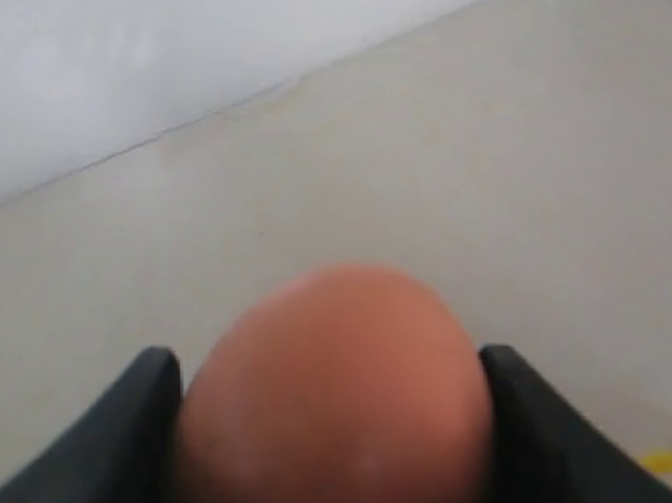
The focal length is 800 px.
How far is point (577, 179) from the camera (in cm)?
34.5
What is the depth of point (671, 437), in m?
0.216
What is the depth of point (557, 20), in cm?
53.5
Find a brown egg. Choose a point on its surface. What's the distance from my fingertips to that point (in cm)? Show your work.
Where the fingertips would meet: at (327, 402), depth ≈ 12.0 cm
Brown egg: at (331, 448), depth ≈ 8.9 cm
Forward = object depth - fingertip depth = 8.9 - 12.0 = -3.1 cm
Right of the fingertips ≈ 0.1 cm
Down from the fingertips ≈ -0.3 cm
Straight-line distance = sqrt(forward^2 + right^2 + down^2) = sqrt((-3.1)^2 + 0.1^2 + (-0.3)^2) = 3.1 cm
